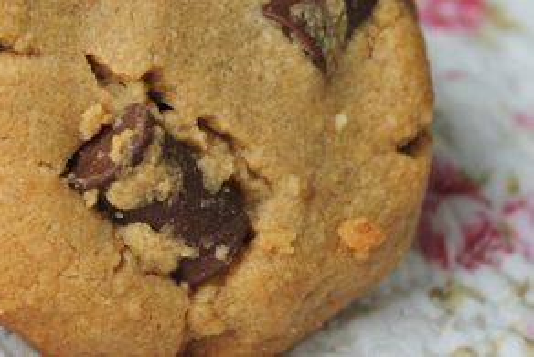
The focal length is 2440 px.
(1) What distance is the melted chocolate chunk at <170, 213> from the camera at? Measure in cm.
Solution: 32.4cm
(2) Tell me the distance from the viewpoint to pixel <342, 167>. Measure in cm.
Solution: 33.8cm
(3) i need the depth for pixel <229, 55>
Measure in cm.
Solution: 33.0cm
(4) Tell me the distance from the camera to pixel <61, 167>. Measure in cm.
Solution: 32.0cm
(5) So how far away from us is pixel <121, 72> in this picture? Measure in cm.
Solution: 32.3cm
(6) Can you estimate how far pixel <342, 167> is from the melted chocolate chunk at <170, 213>? Measure in cm.
Solution: 2.8cm
